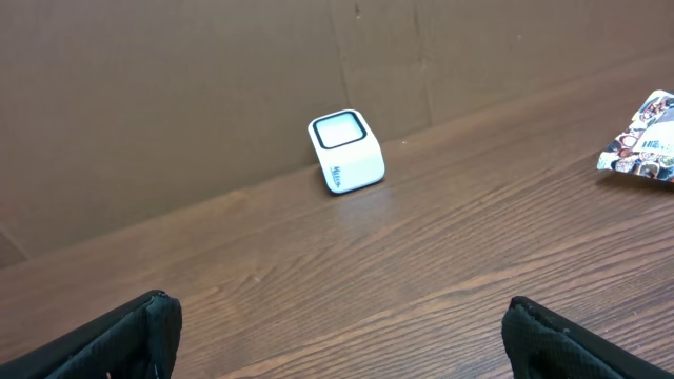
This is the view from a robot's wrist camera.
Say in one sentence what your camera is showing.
Your camera shows a brown wood-grain surface with a small white boxy device near the back and part of a patterned packet at the right, seen between two dark gripper fingers.
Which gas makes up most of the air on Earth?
Nitrogen
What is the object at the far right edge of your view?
It looks like a shiny printed packet or wrapper, white with a dark, multicoloured pattern, and it is partly cut off.
How far should the end effector advance along its axis to be level with the scanner at pixel (x=345, y=152)?
38.9 cm.
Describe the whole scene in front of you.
A wood-grain surface stretches across the view, with a plain brown panel behind it. A small white boxy device with a dark-rimmed window stands near the back, and a colourful printed packet is partly visible at the right. Two dark gripper fingers reach in from the bottom corners.
